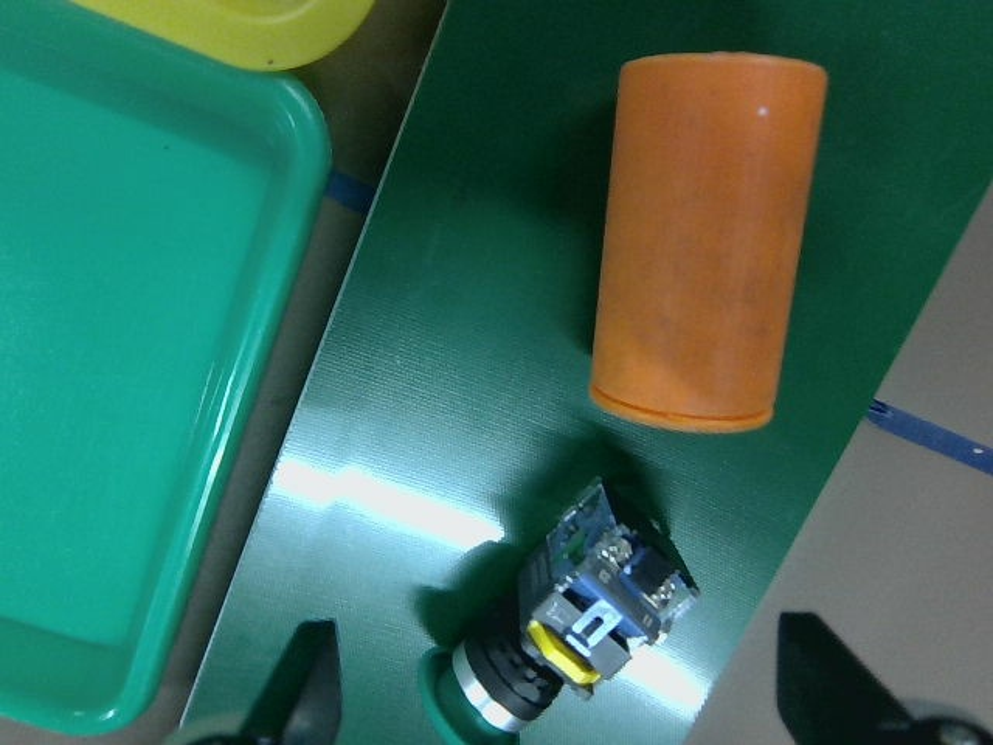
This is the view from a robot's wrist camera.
How wide should I open the fingers to get around the orange cylinder at (716, 132)? Tell me briefly.
roughly 1.7 inches
Please tell me how long the orange cylinder at (716, 132) is. Tell me briefly.
Estimated 3.1 inches.
Compute the depth of the orange cylinder at (716, 132) in camera coordinates. Tell me briefly.
5.8 inches or so.
